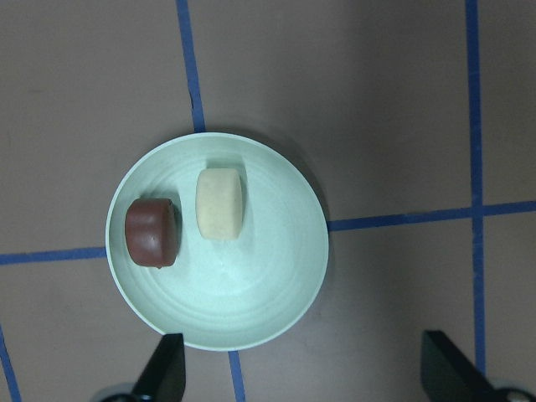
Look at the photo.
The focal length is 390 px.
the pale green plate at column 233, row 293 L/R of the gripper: Left
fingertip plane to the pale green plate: 8 inches
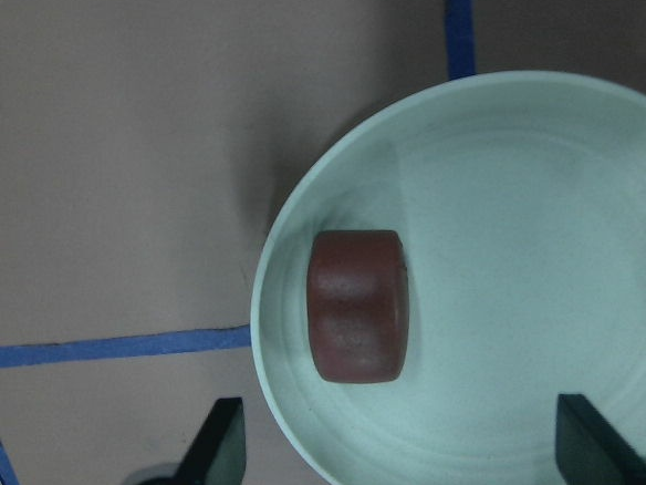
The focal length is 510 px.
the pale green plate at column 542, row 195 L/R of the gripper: Right
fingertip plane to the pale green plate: 2 inches
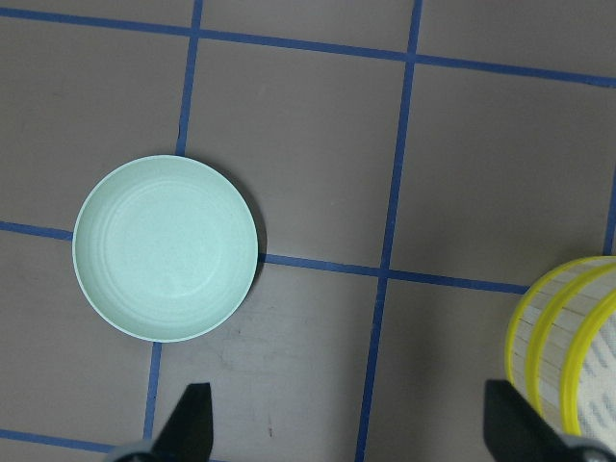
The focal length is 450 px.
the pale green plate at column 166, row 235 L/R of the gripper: Left
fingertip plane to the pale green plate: 14 inches
